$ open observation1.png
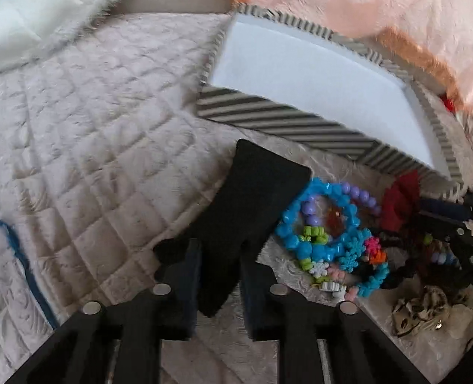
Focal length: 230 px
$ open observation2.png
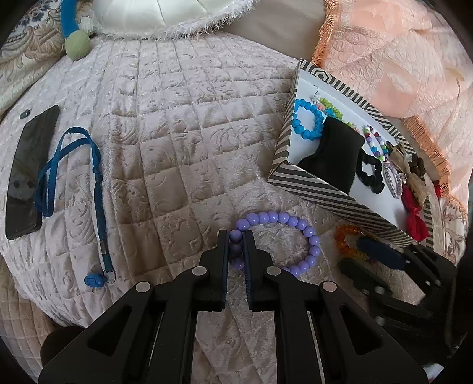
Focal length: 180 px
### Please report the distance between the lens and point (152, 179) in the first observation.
It's roughly 0.153 metres from the lens.

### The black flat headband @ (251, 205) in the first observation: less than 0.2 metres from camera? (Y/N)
Y

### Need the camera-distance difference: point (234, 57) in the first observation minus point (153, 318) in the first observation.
0.164 metres behind.

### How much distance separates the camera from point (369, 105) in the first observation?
About 0.245 metres.

